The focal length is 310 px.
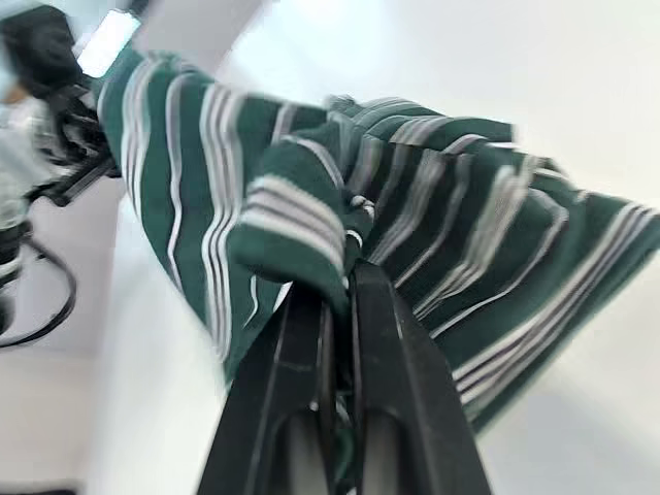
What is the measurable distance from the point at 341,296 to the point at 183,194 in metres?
0.09

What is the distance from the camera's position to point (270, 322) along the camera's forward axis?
6.3 cm

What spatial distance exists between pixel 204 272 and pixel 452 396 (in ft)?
0.34

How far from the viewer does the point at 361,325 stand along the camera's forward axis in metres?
0.06

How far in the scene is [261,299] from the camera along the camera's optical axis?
108mm

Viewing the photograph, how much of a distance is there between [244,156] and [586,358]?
13.2cm

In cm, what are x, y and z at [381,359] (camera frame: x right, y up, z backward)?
(0.9, -1.8, -5.8)

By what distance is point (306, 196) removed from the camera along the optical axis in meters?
0.07

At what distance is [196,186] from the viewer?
0.406 ft

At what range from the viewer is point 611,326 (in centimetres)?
9.4

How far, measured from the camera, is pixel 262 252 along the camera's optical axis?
68 mm

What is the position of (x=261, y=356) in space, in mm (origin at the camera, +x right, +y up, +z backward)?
(-13, -18, -60)

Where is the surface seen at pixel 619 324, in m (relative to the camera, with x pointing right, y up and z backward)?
(0.087, -0.018, -0.093)

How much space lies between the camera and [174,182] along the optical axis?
127 millimetres

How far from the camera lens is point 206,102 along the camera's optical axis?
0.376 ft
